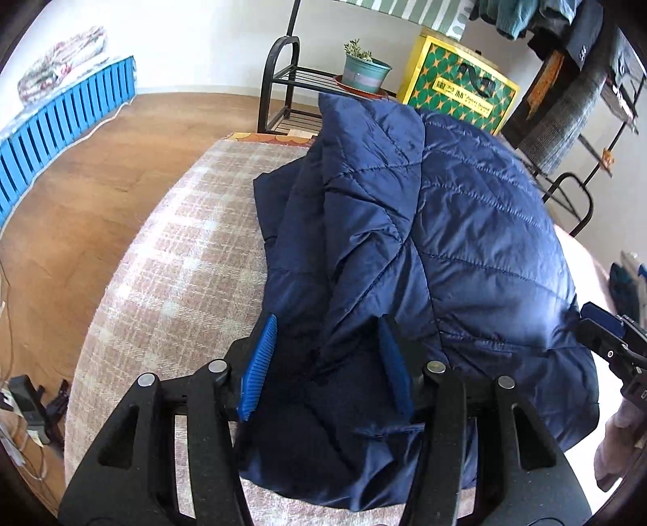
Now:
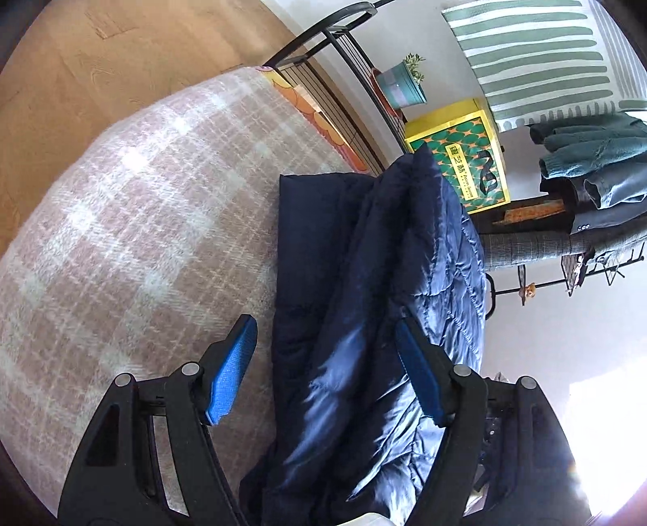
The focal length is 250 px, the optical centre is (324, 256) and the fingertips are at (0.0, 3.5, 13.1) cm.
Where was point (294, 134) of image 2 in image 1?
[263, 156]
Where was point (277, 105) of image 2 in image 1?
[243, 149]
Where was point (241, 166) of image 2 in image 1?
[229, 190]
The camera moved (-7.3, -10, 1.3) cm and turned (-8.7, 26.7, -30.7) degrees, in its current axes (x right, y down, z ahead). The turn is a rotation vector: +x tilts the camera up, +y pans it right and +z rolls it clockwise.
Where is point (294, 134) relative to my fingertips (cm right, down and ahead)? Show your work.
In image 1: (263, 156)
Lens distortion: small
Without the rotation = (263, 156) rotated by (8.7, -26.7, 30.7) degrees = (205, 24)
Disparity in y = 24 − 134 = -110 px
Pixels from centre = 24 − 256 = -232 px
Depth = (focal length × move down − pixels from centre × move ahead) ÷ disparity = (250 × (-10) − (-232) × 1.3) ÷ (-110) = (-2500 − (-301.6)) ÷ (-110) = -2198.4 ÷ (-110) = 20.0 cm
Right of the camera ≈ -2.6 cm
Down from the camera ≈ -10.7 cm
From the fingertips = (right, down, depth) − fingertips = (-2.6, -10.7, 20.0) − (0.0, 3.5, 13.1) = (-2.6, -14.2, 6.9) cm
Would closing now pinch that exact spot? no
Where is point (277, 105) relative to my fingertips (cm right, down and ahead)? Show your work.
In image 1: (243, 149)
Lens distortion: noticeable, but triangulation still works here
Without the rotation = (243, 149) rotated by (8.7, -26.7, 30.7) degrees = (183, -9)
Disparity in y = -9 − 105 = -114 px
Pixels from centre = -9 − 256 = -265 px
Depth = (focal length × move down − pixels from centre × move ahead) ÷ disparity = (250 × (-10) − (-265) × 1.3) ÷ (-114) = (-2500 − (-344.5)) ÷ (-114) = -2155.5 ÷ (-114) = 18.9 cm
Right of the camera ≈ -4.2 cm
Down from the camera ≈ -13.3 cm
From the fingertips = (right, down, depth) − fingertips = (-4.2, -13.3, 18.9) − (0.0, 3.5, 13.1) = (-4.2, -16.8, 5.8) cm
Would closing now pinch that exact spot? no
